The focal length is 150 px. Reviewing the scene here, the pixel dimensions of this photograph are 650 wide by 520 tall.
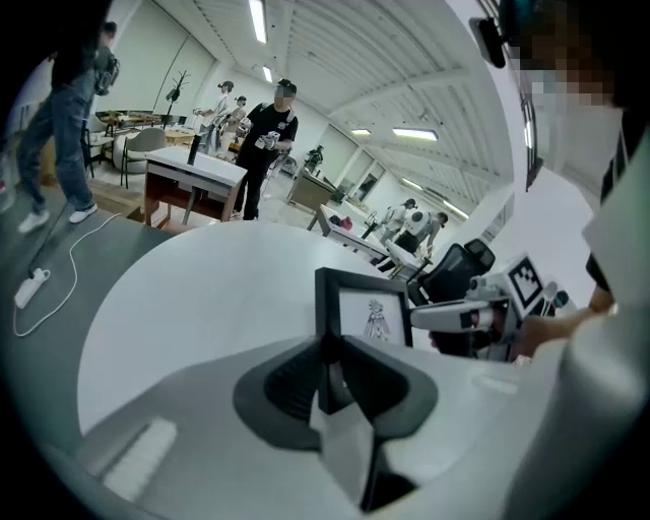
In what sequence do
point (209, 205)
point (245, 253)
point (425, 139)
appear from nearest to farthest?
point (245, 253), point (209, 205), point (425, 139)

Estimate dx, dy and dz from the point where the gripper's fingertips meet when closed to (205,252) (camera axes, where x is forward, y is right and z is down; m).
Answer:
(0.045, -0.154, -0.061)

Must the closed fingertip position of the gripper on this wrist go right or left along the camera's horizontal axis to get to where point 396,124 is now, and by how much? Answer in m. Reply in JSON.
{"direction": "right", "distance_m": 1.583}

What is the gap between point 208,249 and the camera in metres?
0.160

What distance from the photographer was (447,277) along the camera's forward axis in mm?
1310

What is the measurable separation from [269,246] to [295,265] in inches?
2.00

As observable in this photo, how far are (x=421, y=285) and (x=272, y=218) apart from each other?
2.245 metres

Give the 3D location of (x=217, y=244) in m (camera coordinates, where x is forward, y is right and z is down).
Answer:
(0.173, -0.143, -0.019)

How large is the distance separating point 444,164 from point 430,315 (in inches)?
162.52

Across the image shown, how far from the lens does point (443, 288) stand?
1300mm

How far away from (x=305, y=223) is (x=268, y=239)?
271.0 cm

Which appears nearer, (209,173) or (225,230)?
(225,230)

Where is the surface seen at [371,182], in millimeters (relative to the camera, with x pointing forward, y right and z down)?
(4973, 1507, -2705)

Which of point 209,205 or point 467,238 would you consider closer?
point 209,205

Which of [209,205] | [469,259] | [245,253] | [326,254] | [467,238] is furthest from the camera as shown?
[467,238]

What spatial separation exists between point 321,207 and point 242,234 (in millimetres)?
1222

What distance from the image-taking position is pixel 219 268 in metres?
0.155

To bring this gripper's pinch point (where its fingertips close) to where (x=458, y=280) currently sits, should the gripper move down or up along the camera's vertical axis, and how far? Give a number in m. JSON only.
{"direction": "down", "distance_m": 0.167}

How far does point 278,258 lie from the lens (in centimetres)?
22.8

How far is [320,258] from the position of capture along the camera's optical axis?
0.296 m

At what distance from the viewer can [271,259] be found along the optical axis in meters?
0.218

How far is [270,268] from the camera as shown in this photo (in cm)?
20.6

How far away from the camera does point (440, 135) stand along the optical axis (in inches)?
80.67

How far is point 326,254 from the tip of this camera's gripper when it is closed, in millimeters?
219

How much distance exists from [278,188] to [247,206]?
2.441 metres

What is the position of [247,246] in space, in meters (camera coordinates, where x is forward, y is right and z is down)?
(0.204, -0.116, -0.018)

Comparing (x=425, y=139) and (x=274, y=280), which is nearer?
(x=274, y=280)
